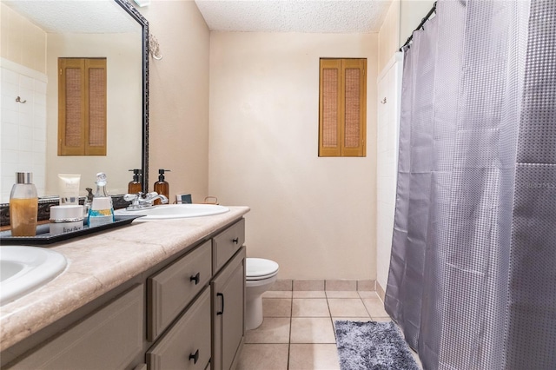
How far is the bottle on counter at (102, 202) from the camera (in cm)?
92.3
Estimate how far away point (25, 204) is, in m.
0.697
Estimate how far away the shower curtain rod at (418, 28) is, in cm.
158.9
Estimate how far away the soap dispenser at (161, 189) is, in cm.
159.1
